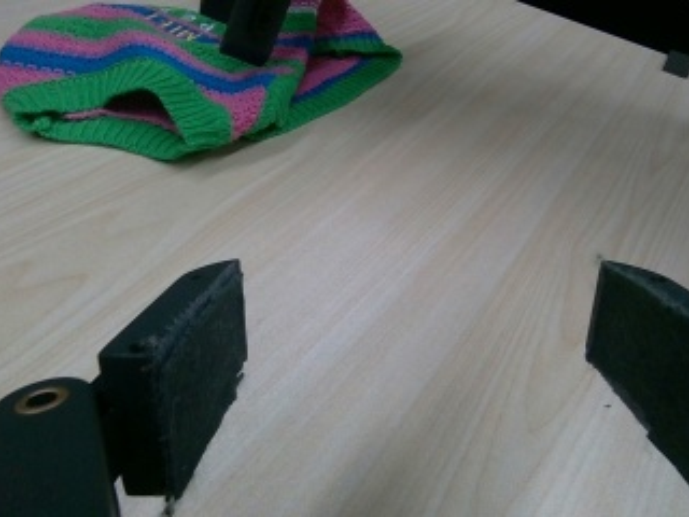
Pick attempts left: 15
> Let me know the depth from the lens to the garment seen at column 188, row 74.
about 24.2 centimeters
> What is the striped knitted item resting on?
A light wood-grain surface.
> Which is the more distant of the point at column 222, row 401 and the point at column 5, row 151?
the point at column 5, row 151
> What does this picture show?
A robot gripper's dark jaws are open above a light wood-grain surface, with a striped knitted item lying near the back.
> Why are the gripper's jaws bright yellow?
They aren't yellow; they're dark, nearly black.
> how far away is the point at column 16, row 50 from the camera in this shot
about 25.8 centimeters
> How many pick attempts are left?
15 attempts
